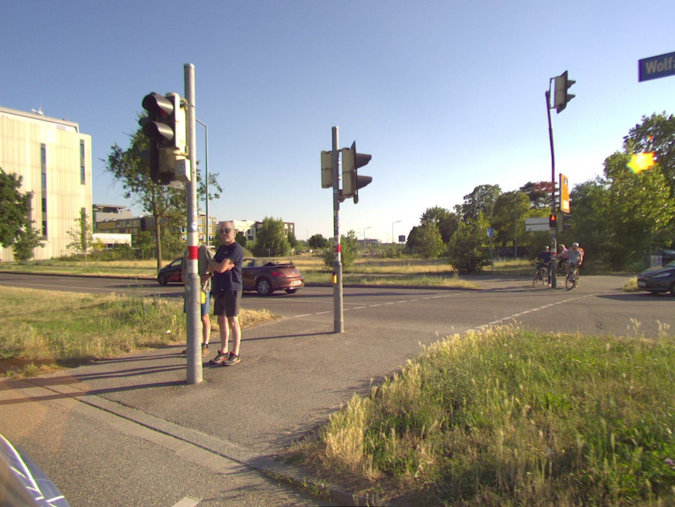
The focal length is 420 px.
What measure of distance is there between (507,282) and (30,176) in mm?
84098

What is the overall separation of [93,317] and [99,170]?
78.7 ft

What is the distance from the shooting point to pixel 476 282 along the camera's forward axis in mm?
18251

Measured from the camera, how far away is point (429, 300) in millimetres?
11669

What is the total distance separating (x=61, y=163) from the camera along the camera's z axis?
7930 centimetres

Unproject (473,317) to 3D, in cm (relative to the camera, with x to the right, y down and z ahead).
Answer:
(271, 123, 827)

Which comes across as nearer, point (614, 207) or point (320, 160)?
point (320, 160)

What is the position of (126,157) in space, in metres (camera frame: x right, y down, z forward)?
(-13.08, -5.77, 26.75)

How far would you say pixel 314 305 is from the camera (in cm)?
1055

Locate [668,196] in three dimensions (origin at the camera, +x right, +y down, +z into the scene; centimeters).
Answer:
(1964, -327, 2409)

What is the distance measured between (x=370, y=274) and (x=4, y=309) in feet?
55.5

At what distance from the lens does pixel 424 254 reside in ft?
196

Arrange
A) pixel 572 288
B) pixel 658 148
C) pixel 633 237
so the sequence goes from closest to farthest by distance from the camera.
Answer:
1. pixel 572 288
2. pixel 633 237
3. pixel 658 148

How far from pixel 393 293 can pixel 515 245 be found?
7084 centimetres

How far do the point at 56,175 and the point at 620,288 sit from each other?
89.4 meters

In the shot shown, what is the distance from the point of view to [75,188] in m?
81.1

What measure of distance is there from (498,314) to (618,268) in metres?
21.7

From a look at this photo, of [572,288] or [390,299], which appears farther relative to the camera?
[572,288]

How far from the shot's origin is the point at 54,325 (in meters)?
7.58

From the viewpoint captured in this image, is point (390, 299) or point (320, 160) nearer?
point (320, 160)

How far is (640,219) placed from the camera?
24.3m

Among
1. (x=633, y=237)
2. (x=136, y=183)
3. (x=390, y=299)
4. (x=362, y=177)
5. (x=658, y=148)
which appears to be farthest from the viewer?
(x=658, y=148)

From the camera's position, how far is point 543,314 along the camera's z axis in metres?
8.51
